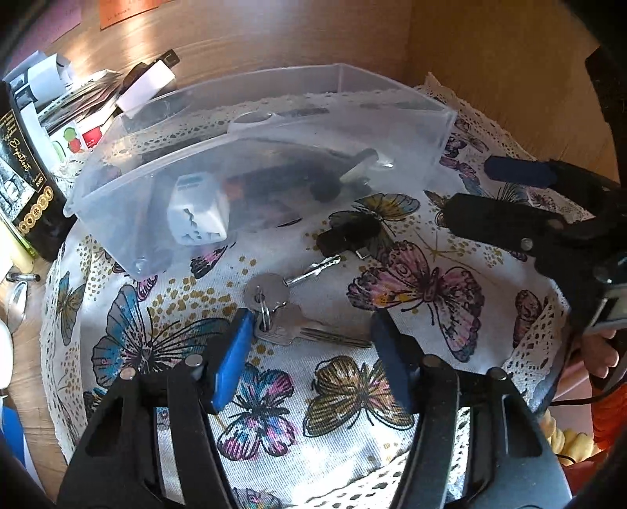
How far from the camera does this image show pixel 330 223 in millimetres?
158

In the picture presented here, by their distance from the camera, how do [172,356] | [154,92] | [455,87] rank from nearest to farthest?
[172,356] < [154,92] < [455,87]

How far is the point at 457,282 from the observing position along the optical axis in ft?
0.447

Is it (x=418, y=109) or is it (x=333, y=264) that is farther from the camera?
(x=418, y=109)

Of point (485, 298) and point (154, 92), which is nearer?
point (485, 298)

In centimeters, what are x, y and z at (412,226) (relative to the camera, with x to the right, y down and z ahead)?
(7.0, -1.9, 16.2)

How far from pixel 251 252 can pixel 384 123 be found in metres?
0.112

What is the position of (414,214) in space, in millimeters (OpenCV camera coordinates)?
(76, -30, 170)

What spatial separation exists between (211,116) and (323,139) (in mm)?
204

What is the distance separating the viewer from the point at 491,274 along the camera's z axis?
5.50 inches

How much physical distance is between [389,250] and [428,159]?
0.307 ft

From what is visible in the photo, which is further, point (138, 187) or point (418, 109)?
point (418, 109)

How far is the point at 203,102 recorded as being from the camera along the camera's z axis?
20.0 cm

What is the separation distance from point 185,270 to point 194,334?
4.1 centimetres

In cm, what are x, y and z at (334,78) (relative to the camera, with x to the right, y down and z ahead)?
(2.4, -20.7, 22.8)

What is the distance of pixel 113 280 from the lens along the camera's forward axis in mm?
124

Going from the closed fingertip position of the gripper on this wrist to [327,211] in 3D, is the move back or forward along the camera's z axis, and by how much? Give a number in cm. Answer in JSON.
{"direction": "forward", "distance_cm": 3.3}

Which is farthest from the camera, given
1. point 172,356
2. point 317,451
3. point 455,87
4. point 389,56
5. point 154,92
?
point 389,56

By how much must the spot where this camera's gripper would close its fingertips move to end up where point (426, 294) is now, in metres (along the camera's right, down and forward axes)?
(0.067, -0.010, 0.000)

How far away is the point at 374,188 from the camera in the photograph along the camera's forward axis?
7.01 inches

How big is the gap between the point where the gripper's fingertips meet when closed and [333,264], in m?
0.033

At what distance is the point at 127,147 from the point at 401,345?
11.61 inches

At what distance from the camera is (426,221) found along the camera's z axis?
0.167 metres

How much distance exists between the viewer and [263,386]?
100 mm

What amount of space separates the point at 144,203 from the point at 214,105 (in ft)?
0.616

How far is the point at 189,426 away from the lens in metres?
0.045

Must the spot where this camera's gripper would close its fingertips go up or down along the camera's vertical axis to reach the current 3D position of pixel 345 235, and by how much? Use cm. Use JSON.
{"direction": "up", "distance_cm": 4.6}
